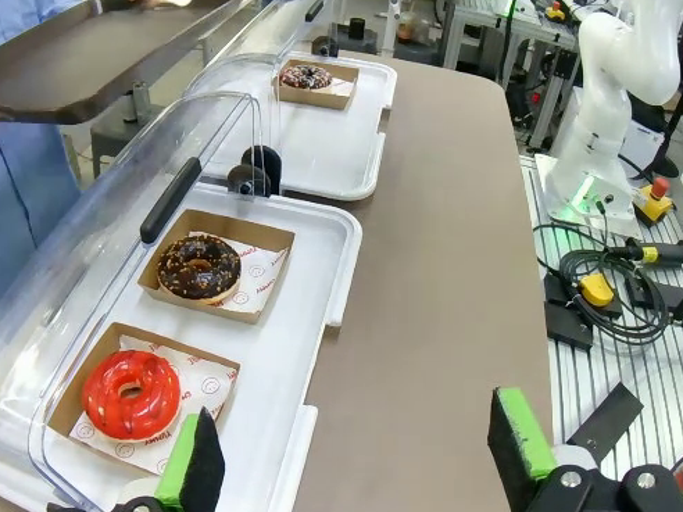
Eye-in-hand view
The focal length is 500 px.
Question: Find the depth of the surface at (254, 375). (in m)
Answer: The surface at (254, 375) sits about 0.487 m away.

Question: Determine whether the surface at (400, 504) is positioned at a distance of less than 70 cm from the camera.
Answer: Yes

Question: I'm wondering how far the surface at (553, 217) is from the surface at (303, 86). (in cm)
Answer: Just about 59.8 cm.

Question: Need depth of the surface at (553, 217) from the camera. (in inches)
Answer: The surface at (553, 217) sits about 41.0 in away.

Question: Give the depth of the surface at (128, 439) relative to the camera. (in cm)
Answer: It's 38.8 cm away.

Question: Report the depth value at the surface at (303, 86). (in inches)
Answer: 37.1 in.

